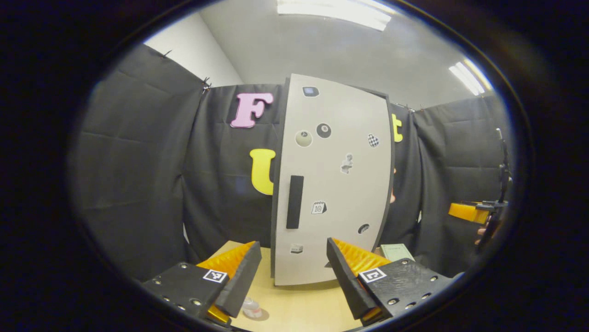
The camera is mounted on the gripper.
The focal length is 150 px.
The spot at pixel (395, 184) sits 936mm from the camera.
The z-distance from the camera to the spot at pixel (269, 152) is 946mm.
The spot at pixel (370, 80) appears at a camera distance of 2015mm.
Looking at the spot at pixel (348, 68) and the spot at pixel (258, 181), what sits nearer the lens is the spot at pixel (258, 181).
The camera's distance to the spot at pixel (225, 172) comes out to 914mm.
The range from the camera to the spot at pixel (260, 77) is 2516mm.
